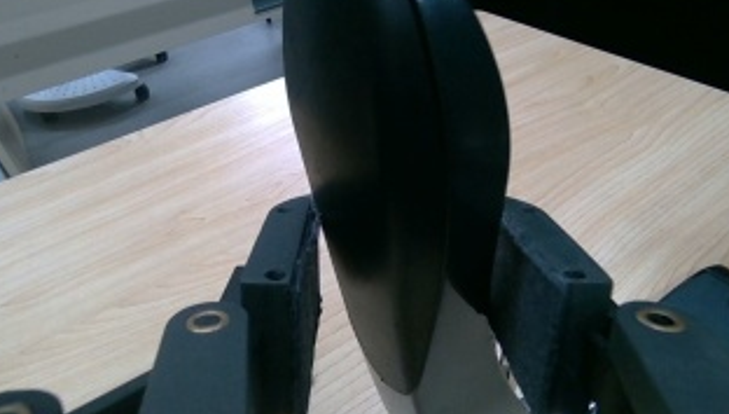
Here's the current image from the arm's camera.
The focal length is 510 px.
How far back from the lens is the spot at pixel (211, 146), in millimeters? About 500 millimeters.
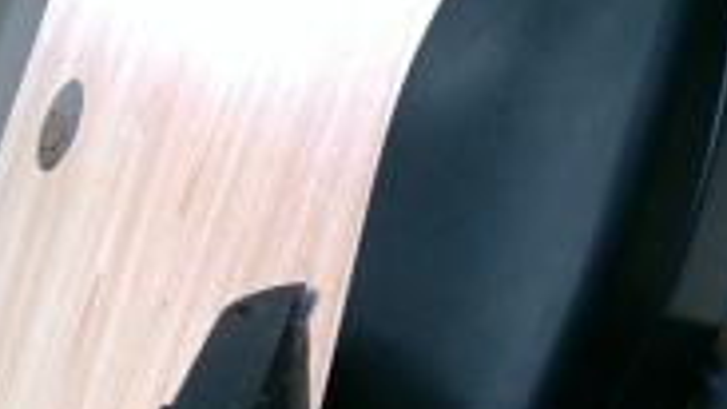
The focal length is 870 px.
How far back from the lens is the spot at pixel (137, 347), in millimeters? About 329 millimeters.
